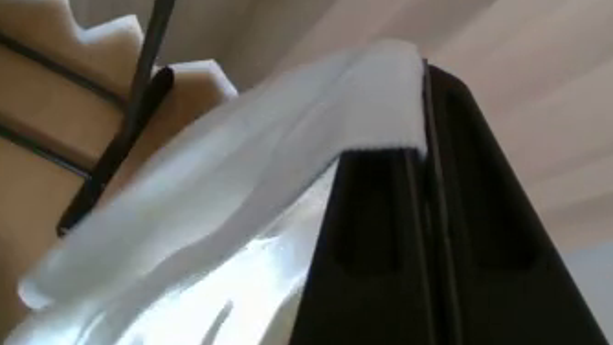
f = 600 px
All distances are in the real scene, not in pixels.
### Say how far the spot at (x=116, y=167) is from the spot at (x=518, y=122).
0.80 m.

### Compare the depth of the spot at (x=518, y=122) and the spot at (x=74, y=162); which is closer to the camera?
The spot at (x=518, y=122).

### Need the closer of the spot at (x=602, y=276) and the spot at (x=564, y=85) to the camera.
The spot at (x=564, y=85).

### distance from camera to the spot at (x=116, y=167)?
1.27 m.

### Distance between the spot at (x=74, y=162) and the spot at (x=564, y=85) please
0.96 m.

### Is the spot at (x=189, y=15) out past 3 m from the camera? (yes/no)
No.

